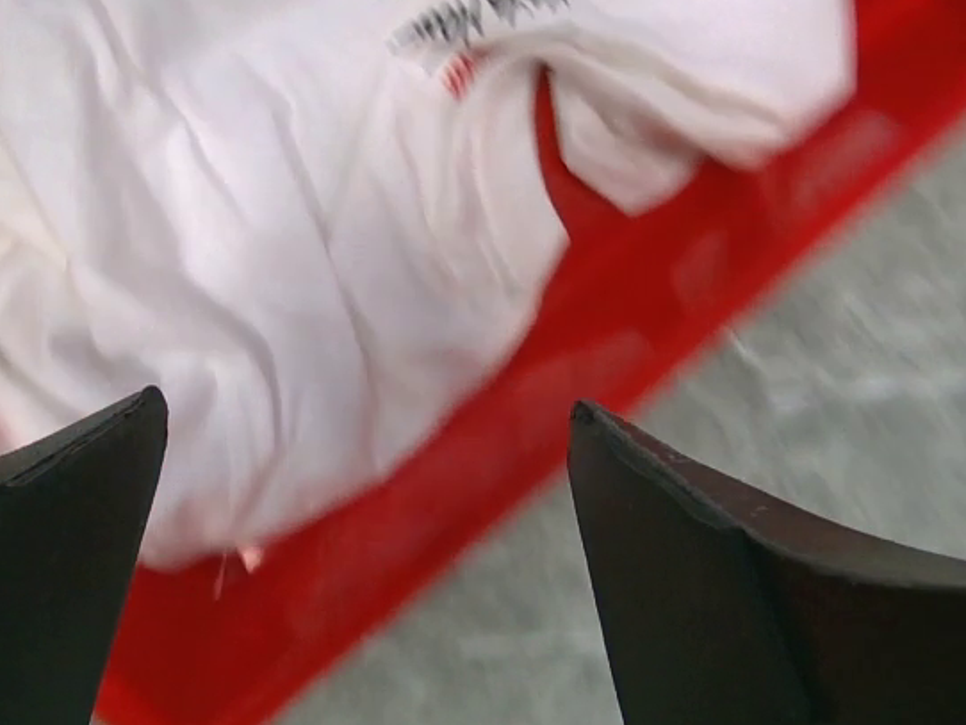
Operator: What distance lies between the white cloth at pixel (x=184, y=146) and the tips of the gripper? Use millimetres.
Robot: About 141 millimetres
